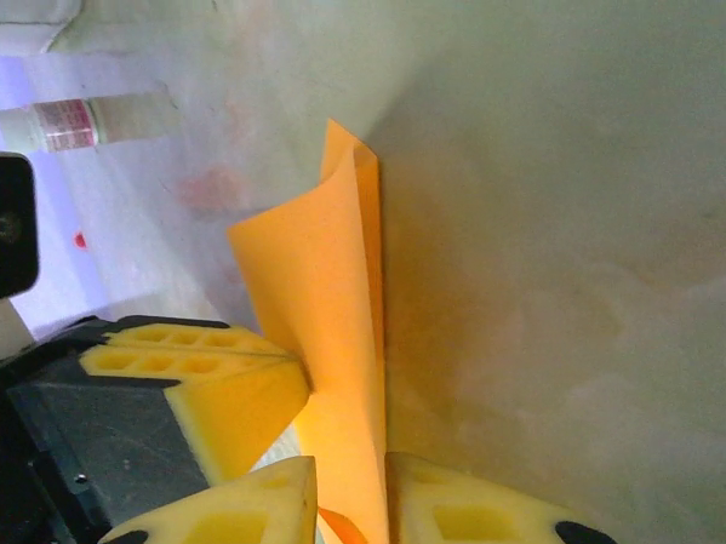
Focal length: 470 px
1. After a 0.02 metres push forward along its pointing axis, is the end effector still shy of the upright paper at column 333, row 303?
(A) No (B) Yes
(B) Yes
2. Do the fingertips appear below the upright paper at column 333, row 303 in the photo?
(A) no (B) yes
(B) yes
